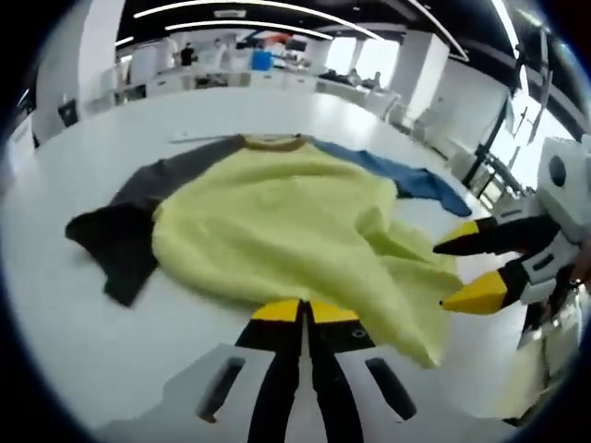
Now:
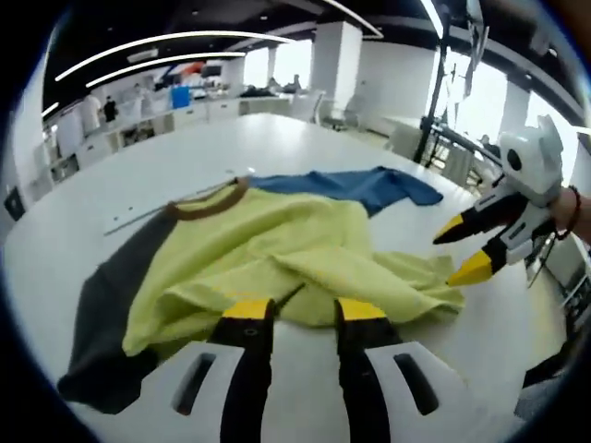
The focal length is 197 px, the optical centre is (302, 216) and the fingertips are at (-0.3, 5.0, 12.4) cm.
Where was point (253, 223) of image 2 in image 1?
[300, 166]
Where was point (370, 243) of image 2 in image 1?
[392, 215]
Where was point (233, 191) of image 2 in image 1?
[293, 141]
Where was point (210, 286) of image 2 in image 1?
[246, 197]
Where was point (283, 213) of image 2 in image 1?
[326, 168]
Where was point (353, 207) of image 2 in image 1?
[386, 183]
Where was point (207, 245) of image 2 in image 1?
[258, 169]
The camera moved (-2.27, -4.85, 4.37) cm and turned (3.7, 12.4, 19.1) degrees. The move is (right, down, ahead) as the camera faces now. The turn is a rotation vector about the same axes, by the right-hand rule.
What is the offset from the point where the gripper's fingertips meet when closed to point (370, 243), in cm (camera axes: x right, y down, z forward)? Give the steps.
Same point in image 1: (392, 215)
Lens distortion: too large to triangulate
Depth by eye ≈ 21.0 cm
Right of the camera ≈ 7.6 cm
Down from the camera ≈ 2.9 cm
Offset = (right, down, depth) - fingertips = (7.6, 2.9, 21.0) - (-0.3, 5.0, 12.4) = (7.9, -2.1, 8.6) cm
Between the fingers? no
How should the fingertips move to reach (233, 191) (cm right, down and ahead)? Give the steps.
Same point in image 1: (293, 141)
Lens distortion: too large to triangulate
Depth by eye ≈ 27.4 cm
Right of the camera ≈ -10.2 cm
Down from the camera ≈ -3.7 cm
Offset = (right, down, depth) - fingertips = (-10.2, -3.7, 27.4) - (-0.3, 5.0, 12.4) = (-9.9, -8.7, 15.0) cm
Between the fingers? no
